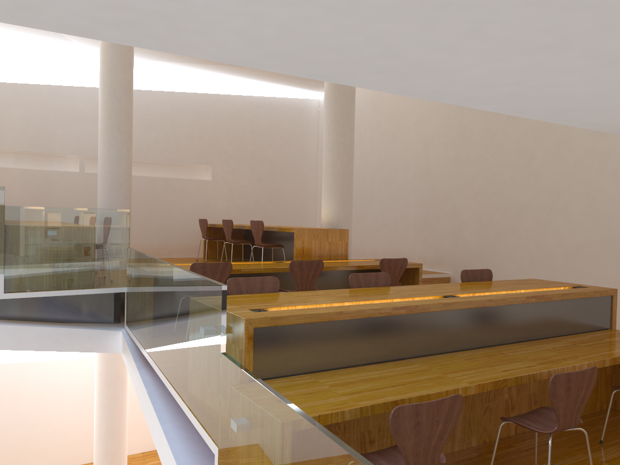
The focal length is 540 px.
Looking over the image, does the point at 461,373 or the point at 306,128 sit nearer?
the point at 461,373

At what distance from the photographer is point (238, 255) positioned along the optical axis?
9369mm

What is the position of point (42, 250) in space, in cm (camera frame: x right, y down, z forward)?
(-244, 16, 490)

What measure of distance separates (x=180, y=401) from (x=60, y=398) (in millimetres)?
6305

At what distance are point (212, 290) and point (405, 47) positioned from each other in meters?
2.30

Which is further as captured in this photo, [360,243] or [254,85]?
[254,85]

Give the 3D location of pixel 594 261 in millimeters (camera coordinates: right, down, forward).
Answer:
(3091, 313, 5838)

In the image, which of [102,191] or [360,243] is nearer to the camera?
[102,191]

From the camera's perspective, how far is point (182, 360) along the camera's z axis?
320 centimetres

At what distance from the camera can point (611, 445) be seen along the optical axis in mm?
3436

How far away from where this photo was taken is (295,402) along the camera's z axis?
2.33 meters

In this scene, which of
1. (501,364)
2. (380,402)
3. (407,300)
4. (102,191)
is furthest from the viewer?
(102,191)

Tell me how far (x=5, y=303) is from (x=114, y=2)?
5355 millimetres

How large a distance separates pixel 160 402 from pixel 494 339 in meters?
2.35

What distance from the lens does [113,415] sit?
7.04 m

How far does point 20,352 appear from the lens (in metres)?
8.25

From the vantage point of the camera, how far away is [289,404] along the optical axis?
1836 mm

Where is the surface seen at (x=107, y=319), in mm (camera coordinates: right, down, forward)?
(-2072, 895, 5492)

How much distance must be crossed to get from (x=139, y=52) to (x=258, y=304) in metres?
6.60

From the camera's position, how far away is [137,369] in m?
4.38

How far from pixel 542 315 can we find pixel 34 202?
24.2 ft

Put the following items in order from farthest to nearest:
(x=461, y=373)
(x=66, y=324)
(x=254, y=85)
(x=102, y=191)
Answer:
(x=254, y=85)
(x=102, y=191)
(x=66, y=324)
(x=461, y=373)

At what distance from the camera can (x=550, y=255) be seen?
20.6 feet
